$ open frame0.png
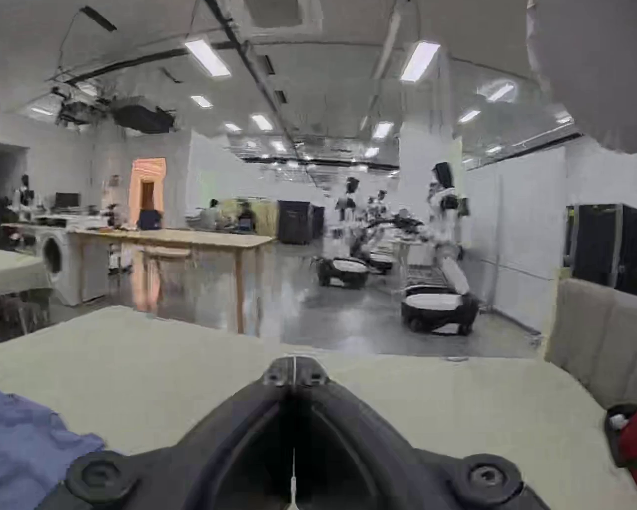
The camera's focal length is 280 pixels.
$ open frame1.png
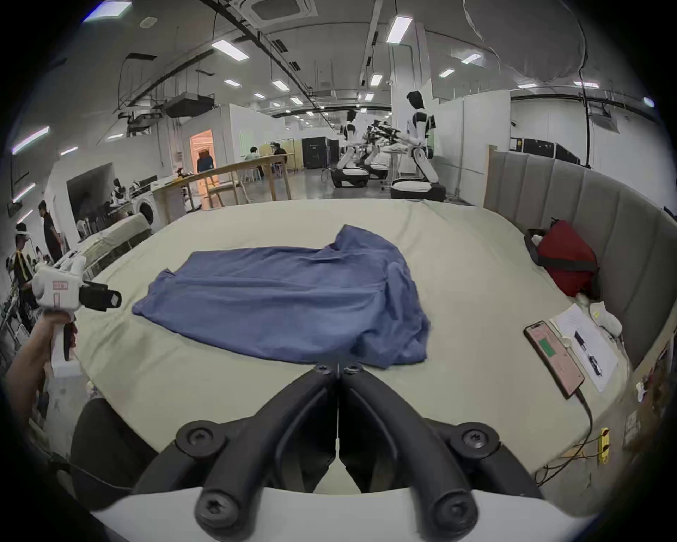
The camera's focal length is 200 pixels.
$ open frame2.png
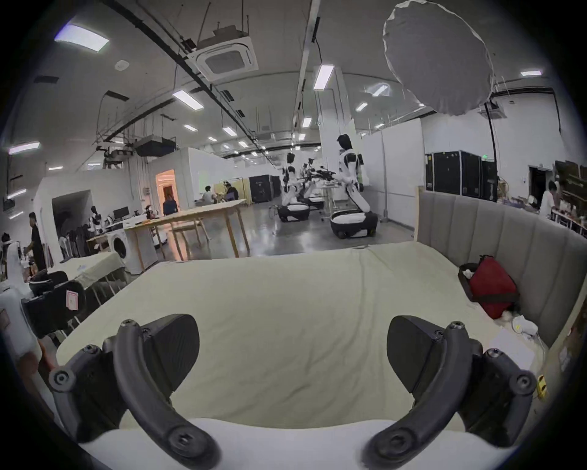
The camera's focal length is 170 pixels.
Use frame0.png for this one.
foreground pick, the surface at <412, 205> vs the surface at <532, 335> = surface at <532, 335>
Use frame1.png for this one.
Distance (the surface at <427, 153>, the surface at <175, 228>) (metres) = 2.63
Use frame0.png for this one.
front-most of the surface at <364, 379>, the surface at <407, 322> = surface at <364, 379>
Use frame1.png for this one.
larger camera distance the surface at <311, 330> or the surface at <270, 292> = surface at <270, 292>
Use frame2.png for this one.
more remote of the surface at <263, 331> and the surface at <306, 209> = surface at <306, 209>
